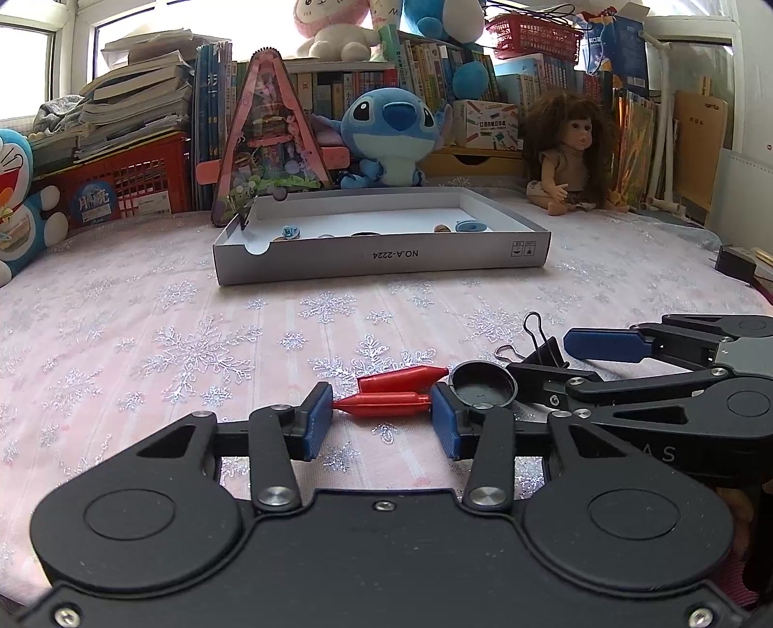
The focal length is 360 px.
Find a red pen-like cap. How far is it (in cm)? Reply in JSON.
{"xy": [417, 378], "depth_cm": 17.1}
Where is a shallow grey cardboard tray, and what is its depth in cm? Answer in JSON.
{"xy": [513, 240], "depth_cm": 30.9}
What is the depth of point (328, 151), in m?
0.496
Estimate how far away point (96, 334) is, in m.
0.210
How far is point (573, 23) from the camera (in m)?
0.590
